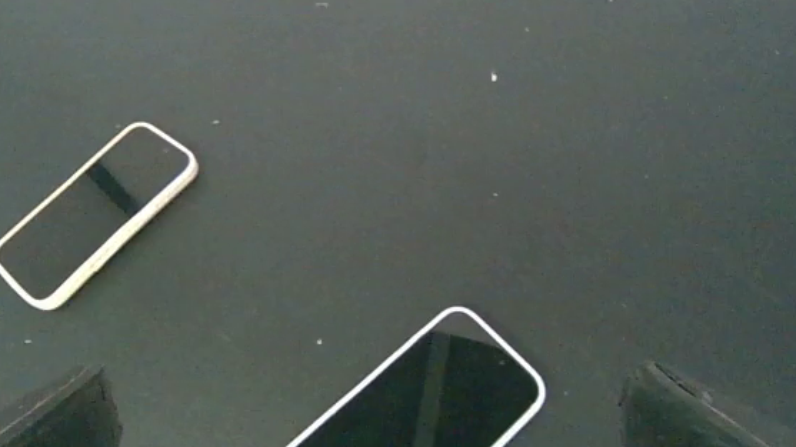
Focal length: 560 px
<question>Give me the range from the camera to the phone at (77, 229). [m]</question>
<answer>0.403m</answer>
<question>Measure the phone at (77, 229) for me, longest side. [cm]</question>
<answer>15.4cm</answer>
